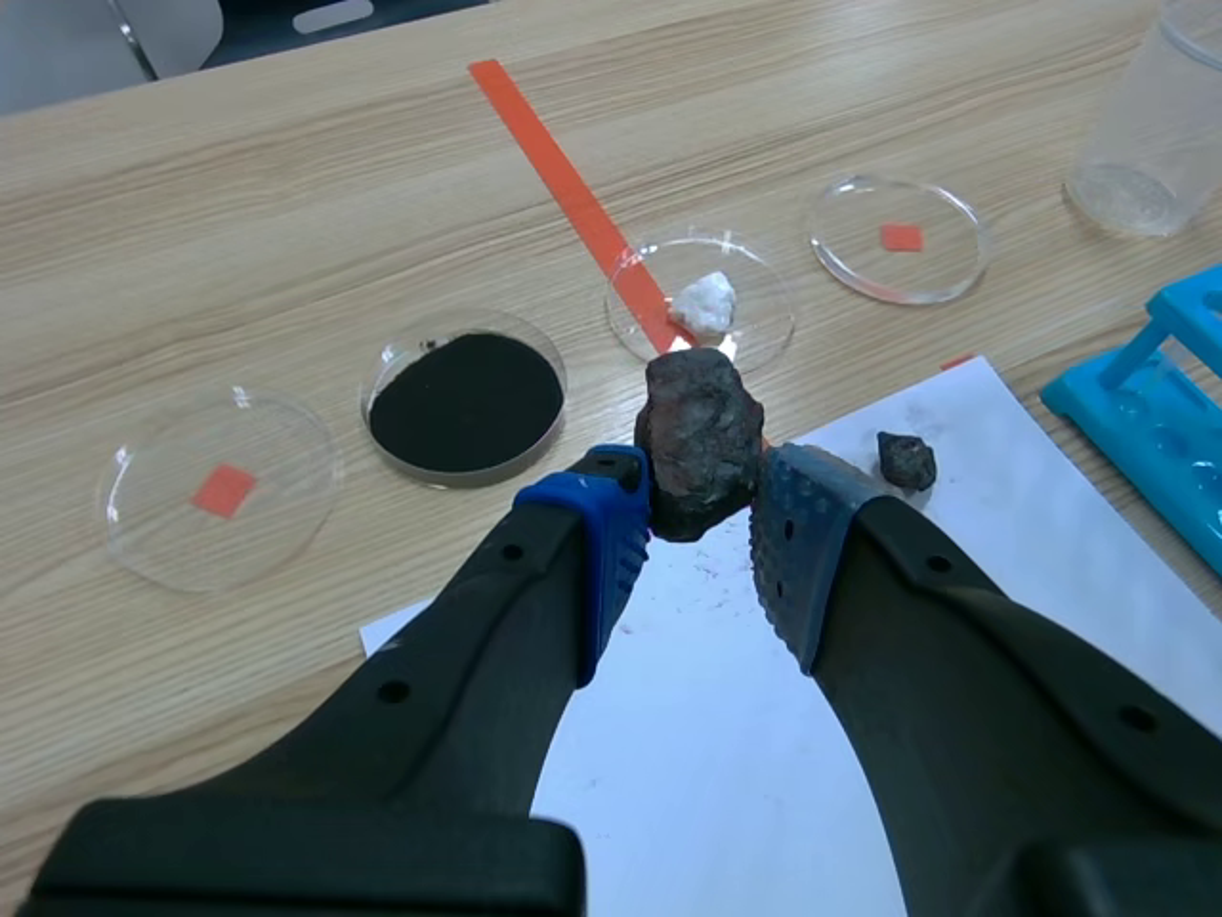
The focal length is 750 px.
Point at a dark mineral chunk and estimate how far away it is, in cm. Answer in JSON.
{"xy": [697, 421], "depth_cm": 13.6}
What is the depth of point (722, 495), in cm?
13.6
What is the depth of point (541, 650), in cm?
10.4
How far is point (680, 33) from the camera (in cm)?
47.8
